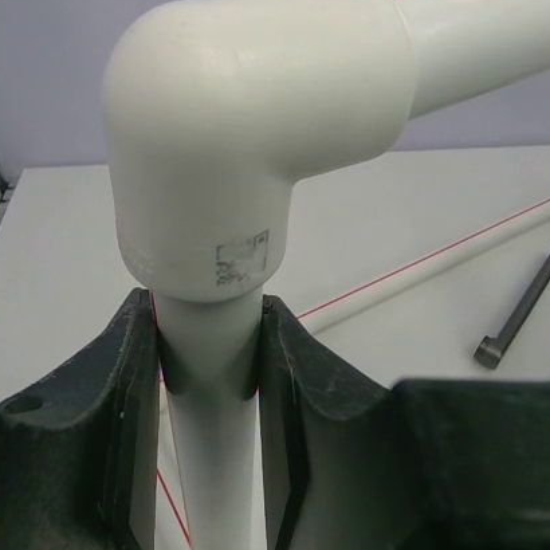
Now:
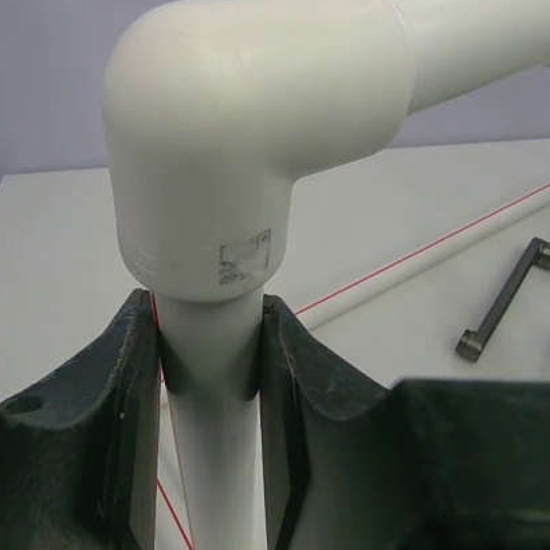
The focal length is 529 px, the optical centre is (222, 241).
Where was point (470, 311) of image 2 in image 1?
[489, 318]
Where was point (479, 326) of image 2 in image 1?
[499, 333]
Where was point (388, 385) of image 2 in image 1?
on the gripper
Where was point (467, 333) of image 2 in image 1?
[486, 339]
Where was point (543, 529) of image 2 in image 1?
on the gripper
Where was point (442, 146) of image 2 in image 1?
[463, 150]
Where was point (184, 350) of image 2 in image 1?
on the gripper
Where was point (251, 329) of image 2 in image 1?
on the gripper
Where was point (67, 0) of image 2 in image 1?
out of view
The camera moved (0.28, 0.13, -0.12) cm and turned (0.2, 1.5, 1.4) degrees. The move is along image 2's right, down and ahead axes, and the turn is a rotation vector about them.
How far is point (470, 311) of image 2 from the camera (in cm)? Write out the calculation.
Match in image 1: (489, 318)
Lens distortion: small
Without the rotation = (489, 318) rotated by (-0.2, -1.5, -1.4) degrees = (474, 313)
Shift in x = 474 - 470 = 4 px, too small to triangulate
Depth: about 52.6 cm
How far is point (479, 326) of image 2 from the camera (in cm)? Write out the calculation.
Match in image 1: (499, 333)
Lens distortion: small
Without the rotation = (499, 333) rotated by (-0.2, -1.5, -1.4) degrees = (484, 327)
Shift in x = 484 - 479 = 5 px, too small to triangulate
Depth: about 49.1 cm
